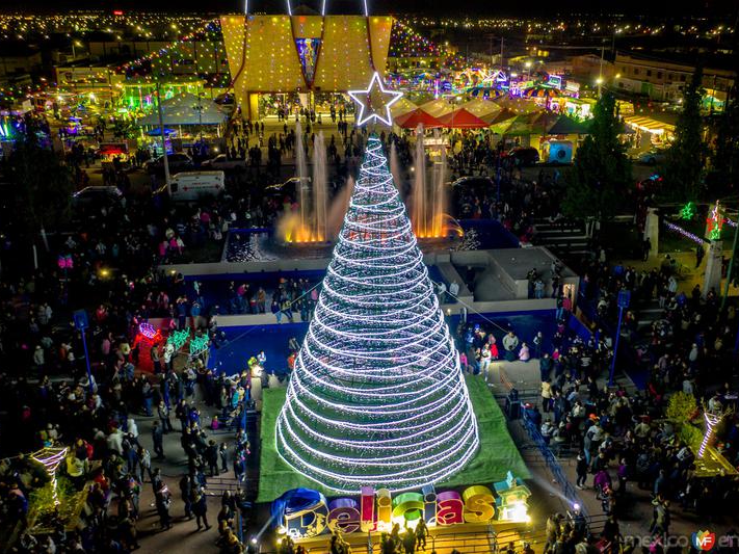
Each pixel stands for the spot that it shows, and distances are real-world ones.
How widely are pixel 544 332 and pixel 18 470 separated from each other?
14956 mm

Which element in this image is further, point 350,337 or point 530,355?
point 530,355

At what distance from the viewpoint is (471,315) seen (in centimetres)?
2192

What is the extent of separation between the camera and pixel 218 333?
2001 cm

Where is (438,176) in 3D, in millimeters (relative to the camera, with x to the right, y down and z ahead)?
(3796, -5576, 36772)

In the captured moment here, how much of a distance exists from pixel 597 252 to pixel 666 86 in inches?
1416

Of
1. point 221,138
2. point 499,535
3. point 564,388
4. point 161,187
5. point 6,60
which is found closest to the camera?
point 499,535

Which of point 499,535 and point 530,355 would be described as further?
point 530,355

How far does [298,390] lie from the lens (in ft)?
47.0

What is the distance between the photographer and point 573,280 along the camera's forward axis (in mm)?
22499

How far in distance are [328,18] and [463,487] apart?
40.8m

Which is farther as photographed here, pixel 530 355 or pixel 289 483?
pixel 530 355

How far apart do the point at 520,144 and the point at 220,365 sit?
29.0 metres

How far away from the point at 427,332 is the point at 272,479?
442cm

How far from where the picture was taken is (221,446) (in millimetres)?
14100

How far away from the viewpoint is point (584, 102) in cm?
4796

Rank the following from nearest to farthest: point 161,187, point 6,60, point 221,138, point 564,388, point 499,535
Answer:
1. point 499,535
2. point 564,388
3. point 161,187
4. point 221,138
5. point 6,60

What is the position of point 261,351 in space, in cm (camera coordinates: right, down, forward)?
(-320, 222, 1982)

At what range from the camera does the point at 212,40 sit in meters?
66.0

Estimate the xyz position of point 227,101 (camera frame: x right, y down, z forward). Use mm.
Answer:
(-11943, -14742, 56171)

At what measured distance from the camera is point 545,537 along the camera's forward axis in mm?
12363

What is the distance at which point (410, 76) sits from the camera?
6968cm

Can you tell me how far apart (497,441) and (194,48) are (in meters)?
53.7
